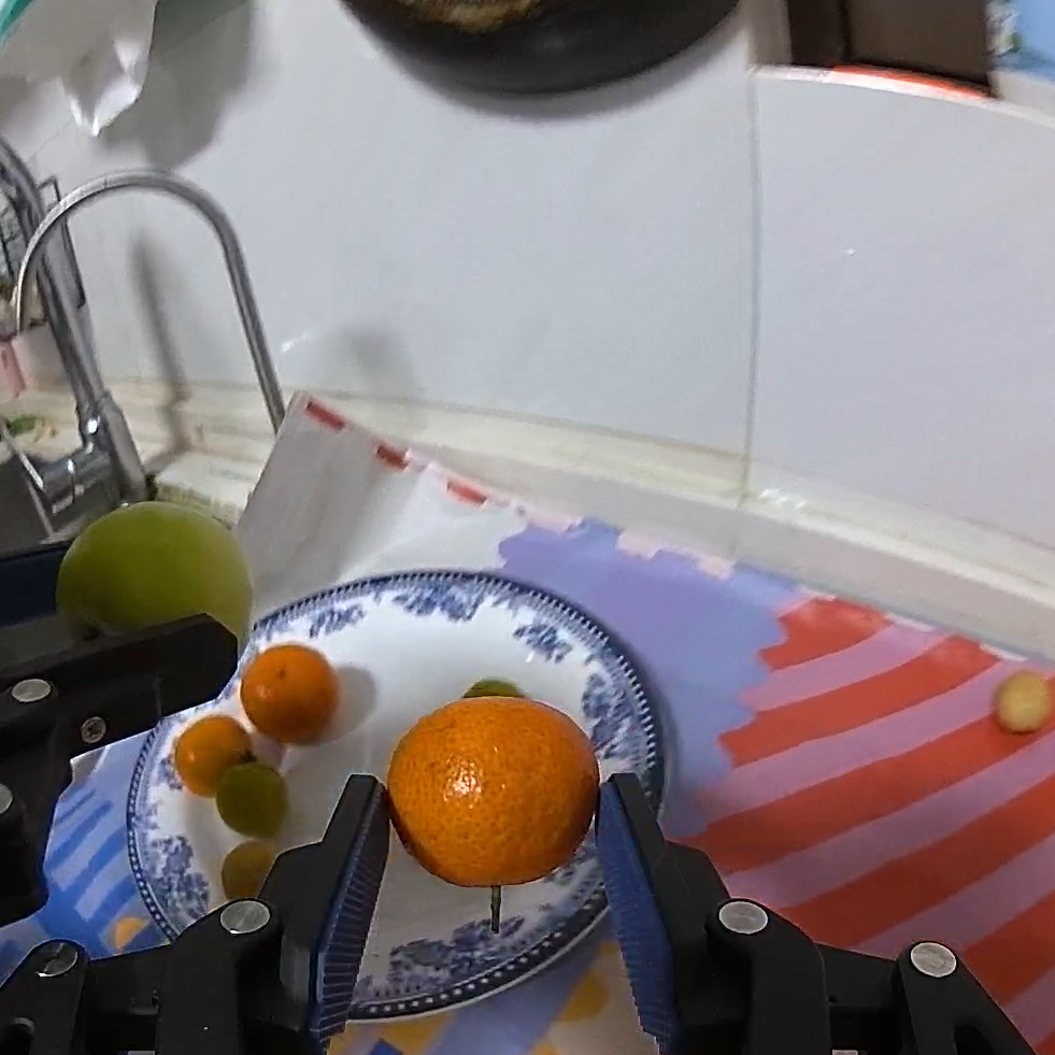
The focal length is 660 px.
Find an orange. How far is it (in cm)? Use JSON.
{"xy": [490, 783], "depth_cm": 10.8}
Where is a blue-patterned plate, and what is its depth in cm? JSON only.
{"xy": [407, 642], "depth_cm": 30.7}
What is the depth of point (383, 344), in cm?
38.3
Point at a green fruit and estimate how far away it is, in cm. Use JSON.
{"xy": [150, 565], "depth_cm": 13.1}
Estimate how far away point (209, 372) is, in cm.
50.7
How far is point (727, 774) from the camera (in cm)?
23.5
